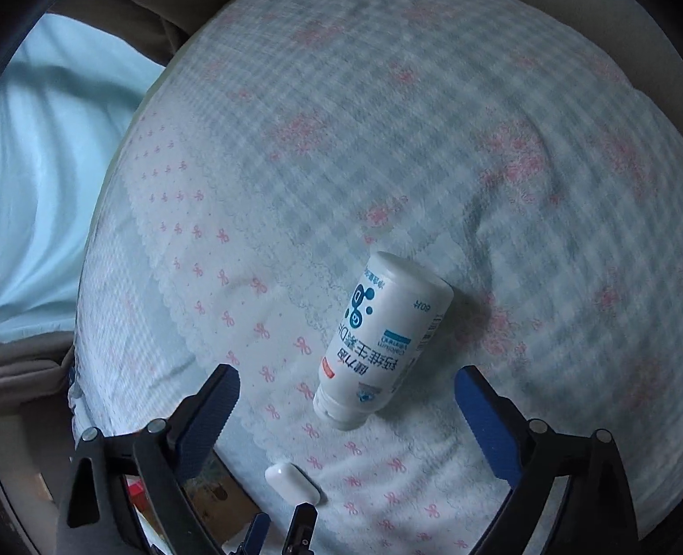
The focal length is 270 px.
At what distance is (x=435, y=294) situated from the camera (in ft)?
0.380

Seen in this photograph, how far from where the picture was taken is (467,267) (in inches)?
5.66

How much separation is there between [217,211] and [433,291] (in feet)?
0.653

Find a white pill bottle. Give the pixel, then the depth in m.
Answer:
(382, 340), 0.123 m

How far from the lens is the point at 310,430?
7.72 inches

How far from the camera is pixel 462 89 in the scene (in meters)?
0.134

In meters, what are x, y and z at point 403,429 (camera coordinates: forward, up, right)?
(0.165, -0.105, 0.043)

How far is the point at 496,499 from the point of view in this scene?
0.416 feet

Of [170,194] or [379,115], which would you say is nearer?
[379,115]

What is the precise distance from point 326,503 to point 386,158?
0.972ft

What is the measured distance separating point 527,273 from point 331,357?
4.77 inches

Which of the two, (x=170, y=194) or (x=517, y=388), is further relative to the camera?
(x=170, y=194)

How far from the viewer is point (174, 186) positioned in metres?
0.255

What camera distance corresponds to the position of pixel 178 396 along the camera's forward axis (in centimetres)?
27.2

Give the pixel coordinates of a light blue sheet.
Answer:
(48, 167)

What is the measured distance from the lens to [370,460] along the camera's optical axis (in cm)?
17.5

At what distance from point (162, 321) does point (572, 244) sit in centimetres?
38.8

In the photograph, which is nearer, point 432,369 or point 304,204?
point 432,369

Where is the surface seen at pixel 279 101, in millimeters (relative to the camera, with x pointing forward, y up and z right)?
(194, 152, -53)
